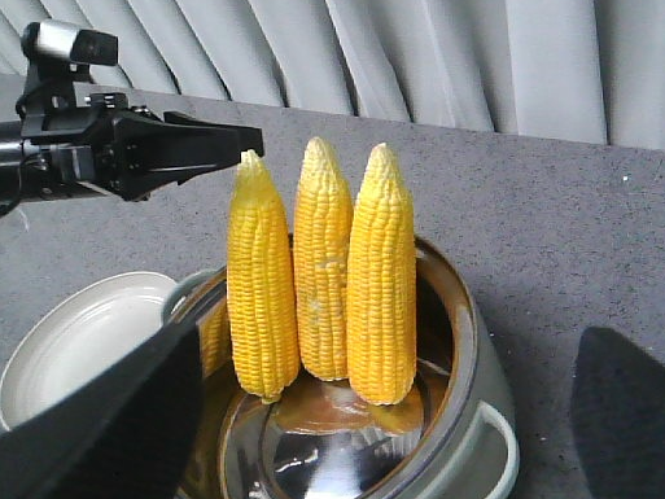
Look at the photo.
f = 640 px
end effector approach offset of the pot at pixel (316, 465): 26.2 cm
lateral and vertical fingertip move to the pot at pixel (316, 465): left 5.1 cm, down 26.2 cm
